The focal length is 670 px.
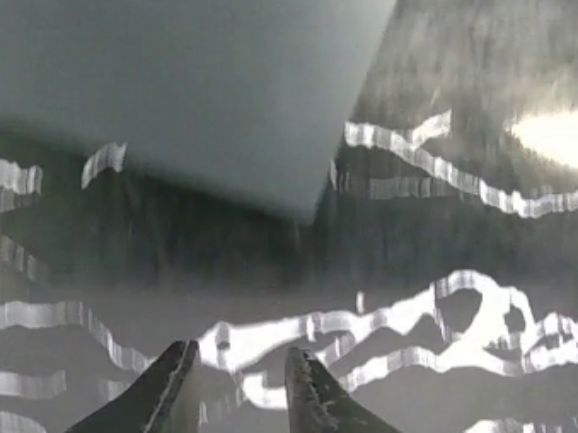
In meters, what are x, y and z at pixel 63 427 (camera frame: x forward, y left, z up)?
(0.182, 0.064, -0.060)

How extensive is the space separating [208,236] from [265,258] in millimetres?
15

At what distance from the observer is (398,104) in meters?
0.15

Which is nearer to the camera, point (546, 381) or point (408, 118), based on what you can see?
point (408, 118)

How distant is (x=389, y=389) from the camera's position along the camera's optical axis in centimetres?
18.0

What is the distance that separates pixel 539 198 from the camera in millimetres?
163

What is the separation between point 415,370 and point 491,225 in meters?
0.04

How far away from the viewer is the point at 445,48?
0.15 m

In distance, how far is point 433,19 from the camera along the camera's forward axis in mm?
148

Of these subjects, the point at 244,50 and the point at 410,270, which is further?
the point at 410,270

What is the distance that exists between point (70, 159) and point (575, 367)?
5.56 inches

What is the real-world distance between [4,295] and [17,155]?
0.125 feet

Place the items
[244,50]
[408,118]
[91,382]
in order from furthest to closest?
[91,382]
[408,118]
[244,50]

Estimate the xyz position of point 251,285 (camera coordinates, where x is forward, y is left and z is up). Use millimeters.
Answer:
(168, 10, -18)

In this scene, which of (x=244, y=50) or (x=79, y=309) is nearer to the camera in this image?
(x=244, y=50)

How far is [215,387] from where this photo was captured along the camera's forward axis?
0.18 meters

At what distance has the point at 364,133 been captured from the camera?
15.6 cm

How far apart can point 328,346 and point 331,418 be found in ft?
0.25

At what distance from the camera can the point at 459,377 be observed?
17.9cm

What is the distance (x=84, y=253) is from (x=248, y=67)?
7.1cm

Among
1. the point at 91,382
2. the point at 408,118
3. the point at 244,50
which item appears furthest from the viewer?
the point at 91,382

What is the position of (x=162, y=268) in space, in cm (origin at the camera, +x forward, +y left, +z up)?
(16.6, 3.2, -1.3)

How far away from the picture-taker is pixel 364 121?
15.5 centimetres
